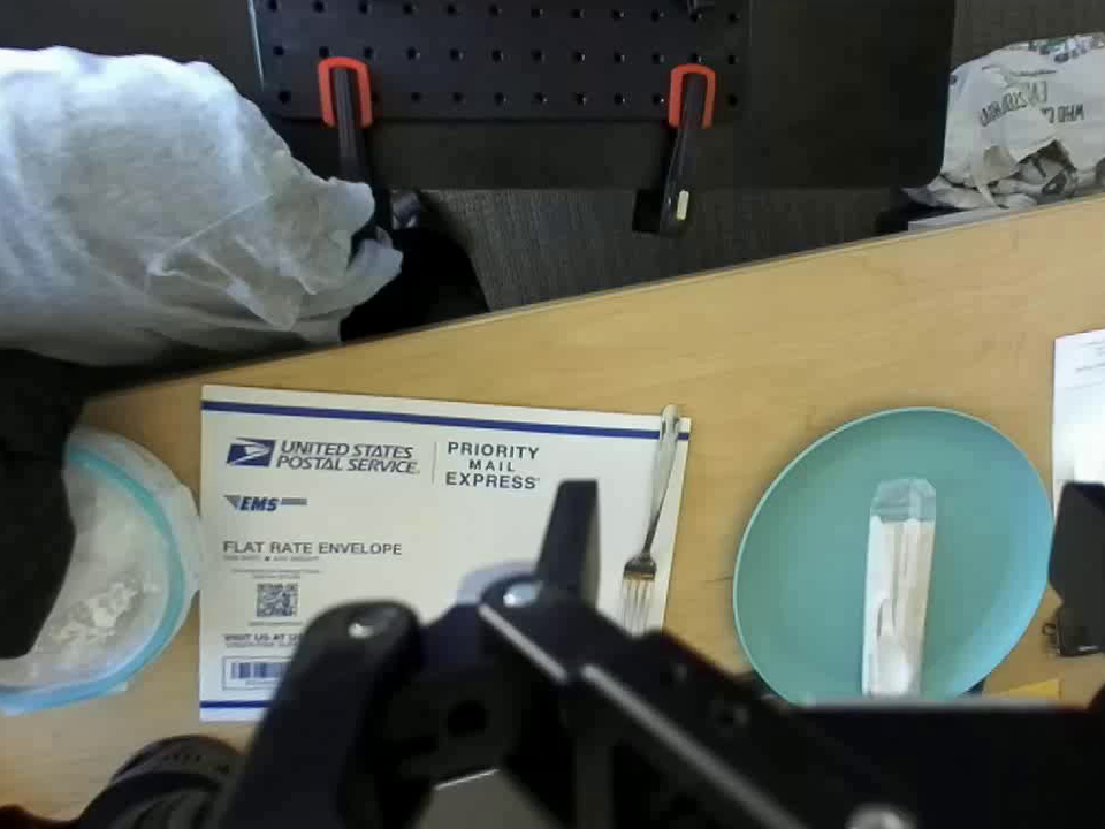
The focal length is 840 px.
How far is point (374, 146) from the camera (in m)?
0.52
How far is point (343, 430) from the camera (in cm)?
58.9
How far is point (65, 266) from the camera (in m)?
0.43
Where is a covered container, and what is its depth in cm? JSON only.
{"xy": [107, 575], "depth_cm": 51.0}
